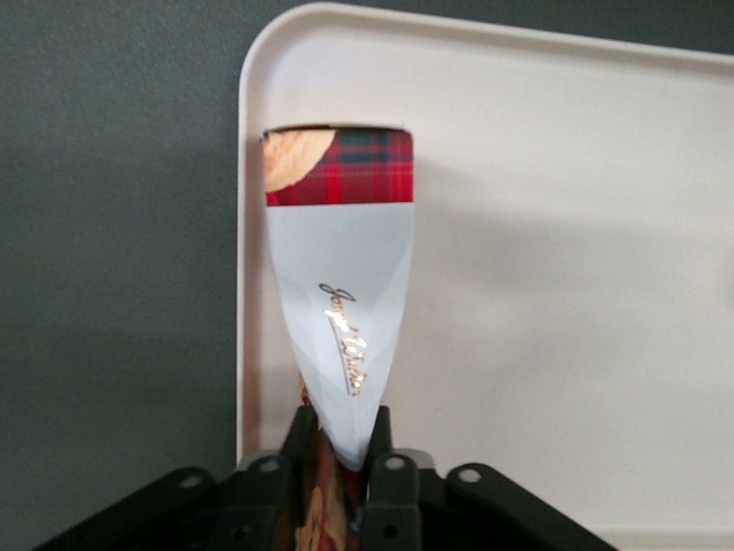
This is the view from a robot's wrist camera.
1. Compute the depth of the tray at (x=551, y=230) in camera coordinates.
217 millimeters
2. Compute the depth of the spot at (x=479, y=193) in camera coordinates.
210 millimeters
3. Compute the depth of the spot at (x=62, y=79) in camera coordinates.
183 millimeters
